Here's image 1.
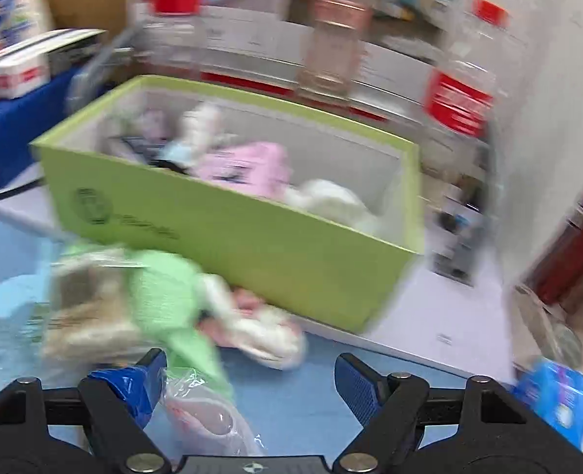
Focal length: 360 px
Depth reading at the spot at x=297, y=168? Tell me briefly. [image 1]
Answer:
Close to 34.4 cm.
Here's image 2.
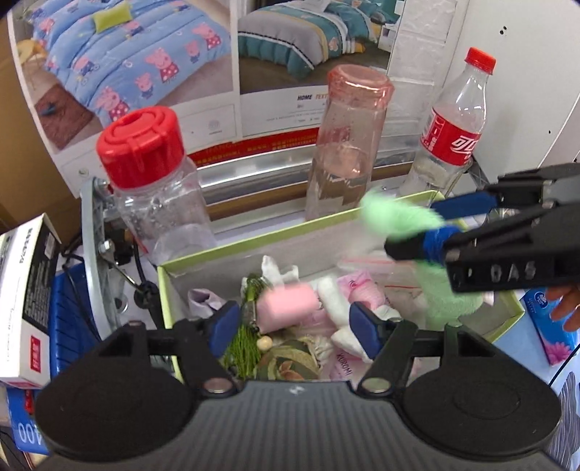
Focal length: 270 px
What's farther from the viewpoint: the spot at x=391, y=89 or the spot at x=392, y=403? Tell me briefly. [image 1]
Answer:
The farther one is the spot at x=391, y=89.
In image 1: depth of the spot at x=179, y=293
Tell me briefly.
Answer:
Looks like 21.5 cm.
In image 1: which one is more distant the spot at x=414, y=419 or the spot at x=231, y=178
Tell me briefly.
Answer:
The spot at x=231, y=178, I'd say.
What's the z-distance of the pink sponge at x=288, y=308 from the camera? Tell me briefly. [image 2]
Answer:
I'd say 16.2 cm.
